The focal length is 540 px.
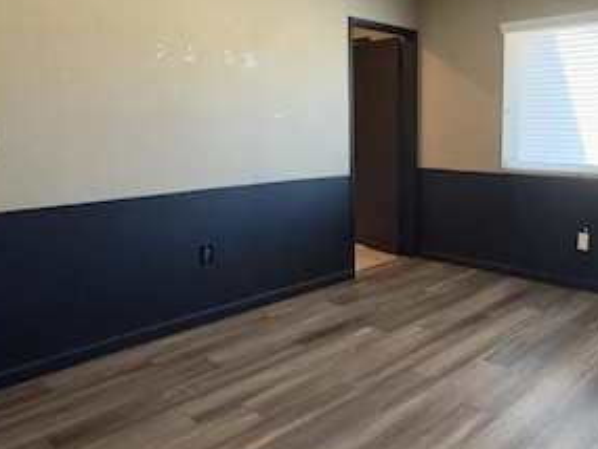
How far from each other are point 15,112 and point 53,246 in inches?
28.2

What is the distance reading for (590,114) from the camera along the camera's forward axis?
12.1 feet

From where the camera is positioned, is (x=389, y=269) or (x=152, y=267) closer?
(x=152, y=267)

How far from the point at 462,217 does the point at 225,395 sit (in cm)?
279

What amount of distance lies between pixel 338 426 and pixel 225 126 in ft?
6.89

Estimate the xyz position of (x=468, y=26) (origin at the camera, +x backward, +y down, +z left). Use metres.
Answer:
(-4.39, -1.73, -1.48)

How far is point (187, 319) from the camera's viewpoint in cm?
375

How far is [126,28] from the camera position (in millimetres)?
3251

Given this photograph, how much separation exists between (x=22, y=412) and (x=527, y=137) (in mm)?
3708

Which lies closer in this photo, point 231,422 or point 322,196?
point 231,422

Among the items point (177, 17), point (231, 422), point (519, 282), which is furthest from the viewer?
point (519, 282)

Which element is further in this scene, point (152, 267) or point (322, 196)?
point (322, 196)

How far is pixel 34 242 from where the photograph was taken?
3.15 m

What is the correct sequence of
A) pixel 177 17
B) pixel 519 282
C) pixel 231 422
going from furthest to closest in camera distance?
pixel 519 282 → pixel 177 17 → pixel 231 422

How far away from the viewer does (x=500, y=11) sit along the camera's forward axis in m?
4.15

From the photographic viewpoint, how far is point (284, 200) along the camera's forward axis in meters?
4.13

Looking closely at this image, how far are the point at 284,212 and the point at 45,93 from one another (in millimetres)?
1712

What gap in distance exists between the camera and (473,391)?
2.62 m

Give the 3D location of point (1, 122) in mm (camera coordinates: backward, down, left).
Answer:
(-2955, -516, 1397)

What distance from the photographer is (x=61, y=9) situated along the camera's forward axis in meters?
3.03

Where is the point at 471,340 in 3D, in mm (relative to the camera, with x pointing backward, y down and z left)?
(-3201, 699, -1054)

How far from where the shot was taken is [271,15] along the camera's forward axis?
12.5 ft

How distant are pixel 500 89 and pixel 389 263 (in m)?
1.90
